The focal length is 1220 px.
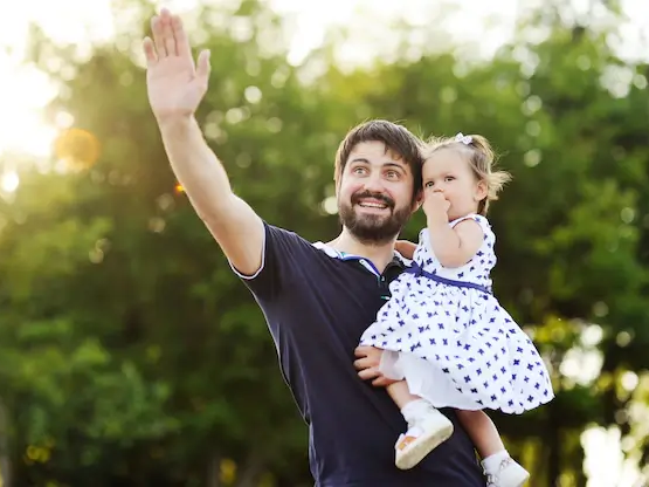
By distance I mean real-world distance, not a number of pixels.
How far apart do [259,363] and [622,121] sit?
29.5 ft

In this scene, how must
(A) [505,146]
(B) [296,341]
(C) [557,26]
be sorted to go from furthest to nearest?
(C) [557,26], (A) [505,146], (B) [296,341]

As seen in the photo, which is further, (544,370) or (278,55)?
(278,55)

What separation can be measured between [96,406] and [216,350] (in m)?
2.75

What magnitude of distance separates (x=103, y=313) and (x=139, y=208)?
2.05 meters

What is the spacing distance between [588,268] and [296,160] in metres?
5.71

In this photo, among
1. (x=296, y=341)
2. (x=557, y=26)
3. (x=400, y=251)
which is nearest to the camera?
(x=296, y=341)

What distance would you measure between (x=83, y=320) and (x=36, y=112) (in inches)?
157

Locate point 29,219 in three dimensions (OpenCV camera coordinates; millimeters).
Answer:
(-5139, -418, 21381)

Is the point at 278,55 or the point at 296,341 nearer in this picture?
the point at 296,341

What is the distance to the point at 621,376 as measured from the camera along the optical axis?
2675cm

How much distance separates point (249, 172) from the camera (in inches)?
862

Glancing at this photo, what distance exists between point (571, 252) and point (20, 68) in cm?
1072

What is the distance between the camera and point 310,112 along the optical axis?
22018mm

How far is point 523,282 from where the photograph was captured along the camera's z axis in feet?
75.6

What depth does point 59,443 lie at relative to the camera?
20.5 metres

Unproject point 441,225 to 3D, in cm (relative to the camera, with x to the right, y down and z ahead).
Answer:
(36, -6, 376)

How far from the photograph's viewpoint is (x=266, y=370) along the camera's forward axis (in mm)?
21992

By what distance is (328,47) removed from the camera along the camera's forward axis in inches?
937

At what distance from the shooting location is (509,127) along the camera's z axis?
69.7 ft

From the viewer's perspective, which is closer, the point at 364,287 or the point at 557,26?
the point at 364,287

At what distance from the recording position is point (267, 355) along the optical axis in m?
22.1

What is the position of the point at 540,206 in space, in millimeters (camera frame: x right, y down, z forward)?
(3935, -670, 22238)
